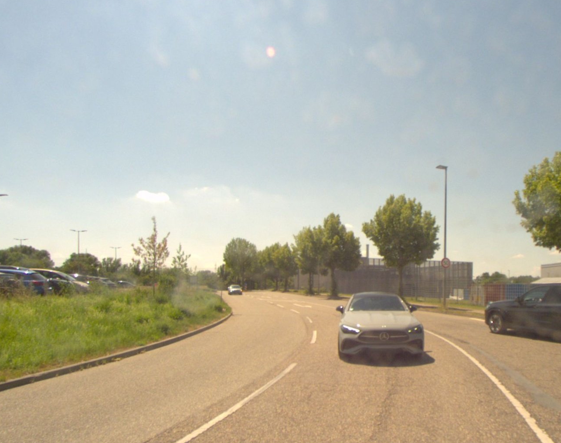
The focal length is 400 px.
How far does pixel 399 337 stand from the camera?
8.03 m

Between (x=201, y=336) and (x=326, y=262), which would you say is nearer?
(x=201, y=336)

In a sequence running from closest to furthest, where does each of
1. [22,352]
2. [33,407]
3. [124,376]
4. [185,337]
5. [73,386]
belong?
[33,407] < [73,386] < [124,376] < [22,352] < [185,337]

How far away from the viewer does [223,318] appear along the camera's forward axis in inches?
737

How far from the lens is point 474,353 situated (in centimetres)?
898

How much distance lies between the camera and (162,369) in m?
8.44

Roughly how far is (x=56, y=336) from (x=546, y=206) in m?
15.9

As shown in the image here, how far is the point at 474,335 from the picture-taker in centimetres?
1212

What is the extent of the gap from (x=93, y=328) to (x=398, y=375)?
331 inches

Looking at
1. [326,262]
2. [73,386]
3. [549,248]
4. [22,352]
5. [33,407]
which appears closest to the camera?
[33,407]

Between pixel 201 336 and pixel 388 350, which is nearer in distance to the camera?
pixel 388 350

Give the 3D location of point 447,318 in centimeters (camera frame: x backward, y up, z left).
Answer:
(-1799, -467, -823)

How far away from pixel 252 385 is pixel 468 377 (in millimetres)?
3967

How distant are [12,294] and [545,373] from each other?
675 inches

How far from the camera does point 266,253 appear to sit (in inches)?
3210

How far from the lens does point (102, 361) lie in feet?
28.7

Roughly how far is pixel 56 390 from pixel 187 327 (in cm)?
717

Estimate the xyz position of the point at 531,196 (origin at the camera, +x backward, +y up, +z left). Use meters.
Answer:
(-13.83, 1.01, -9.34)

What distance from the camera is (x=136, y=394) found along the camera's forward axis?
6.45m

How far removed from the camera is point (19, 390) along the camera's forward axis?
677cm

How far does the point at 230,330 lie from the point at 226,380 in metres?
8.17

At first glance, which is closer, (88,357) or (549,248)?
(88,357)

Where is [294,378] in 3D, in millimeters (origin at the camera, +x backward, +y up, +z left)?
(-7060, -2924, -271)
